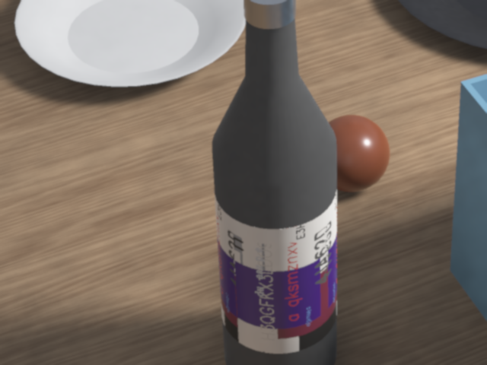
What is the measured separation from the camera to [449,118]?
4.631 feet

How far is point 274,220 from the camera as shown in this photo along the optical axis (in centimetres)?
110.1

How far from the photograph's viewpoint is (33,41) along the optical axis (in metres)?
1.473

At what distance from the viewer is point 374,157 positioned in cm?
131.7

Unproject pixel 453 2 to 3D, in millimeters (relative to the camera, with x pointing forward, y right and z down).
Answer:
(1515, 175, -149)

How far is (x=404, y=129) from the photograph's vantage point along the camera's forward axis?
140.3cm

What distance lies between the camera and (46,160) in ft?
4.564

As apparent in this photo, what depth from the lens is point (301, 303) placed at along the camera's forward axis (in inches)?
45.34

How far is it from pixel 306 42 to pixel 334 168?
395mm

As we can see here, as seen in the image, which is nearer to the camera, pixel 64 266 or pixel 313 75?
pixel 64 266

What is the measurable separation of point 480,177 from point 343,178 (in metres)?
0.156

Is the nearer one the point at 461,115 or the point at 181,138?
the point at 461,115

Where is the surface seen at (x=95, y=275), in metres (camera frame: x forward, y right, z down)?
(1.295, -0.105, 0.066)

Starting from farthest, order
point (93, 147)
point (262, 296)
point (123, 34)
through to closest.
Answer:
point (123, 34)
point (93, 147)
point (262, 296)

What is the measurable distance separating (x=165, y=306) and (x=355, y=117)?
0.200 meters

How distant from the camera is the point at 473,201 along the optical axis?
1210 millimetres

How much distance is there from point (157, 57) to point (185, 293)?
0.877 feet
